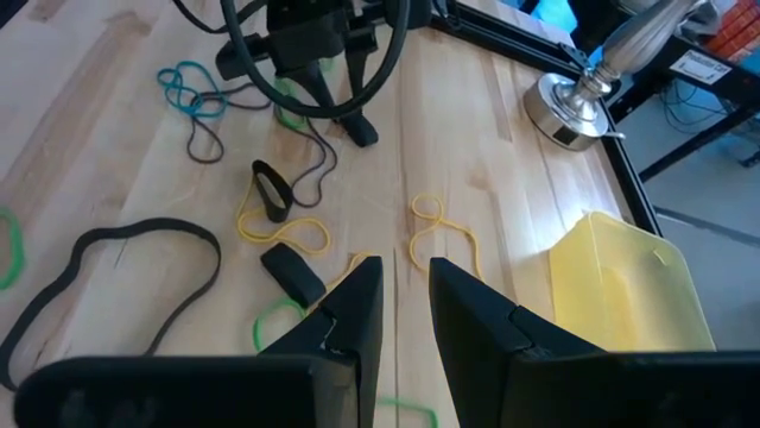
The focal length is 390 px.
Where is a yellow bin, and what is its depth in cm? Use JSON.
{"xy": [626, 302], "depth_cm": 43.2}
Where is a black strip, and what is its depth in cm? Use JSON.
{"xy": [159, 224], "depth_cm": 28.5}
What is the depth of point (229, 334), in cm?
26.9
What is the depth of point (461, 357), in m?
0.080
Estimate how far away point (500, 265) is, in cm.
39.4
